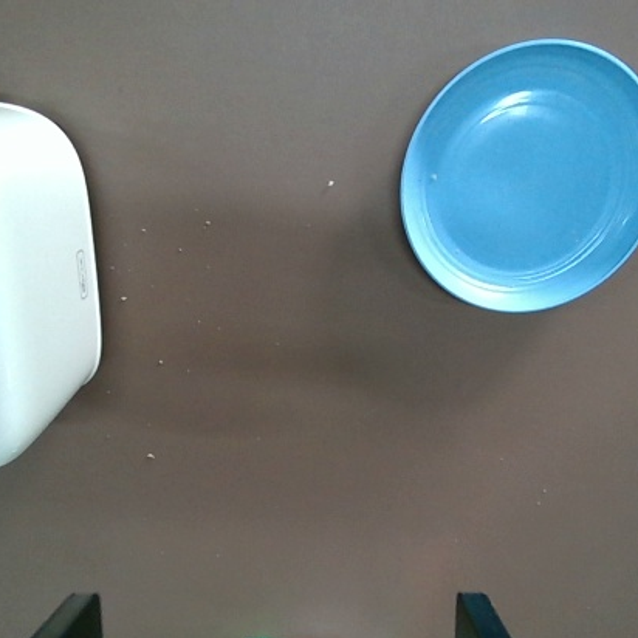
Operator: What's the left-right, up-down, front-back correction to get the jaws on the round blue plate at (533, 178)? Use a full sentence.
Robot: Using the gripper's own axes, the move from the fingertips to the round blue plate is 6.9 inches to the right, 7.5 inches up and 12.6 inches forward.
